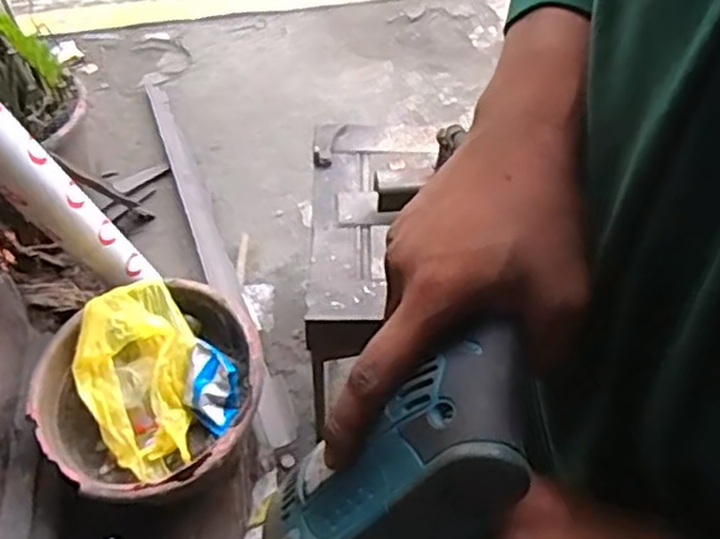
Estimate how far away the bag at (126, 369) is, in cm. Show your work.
Opposite edges: (149, 279), (142, 484)
Real size ≈ 33.8 cm
Size in the image = √((149 - 142)² + (484 - 279)²) = 205 px
Focal length ≈ 740 px
Distance from the camera = focal length · real size / size in the image = 740 · 33.8 / 205 = 122.0 cm
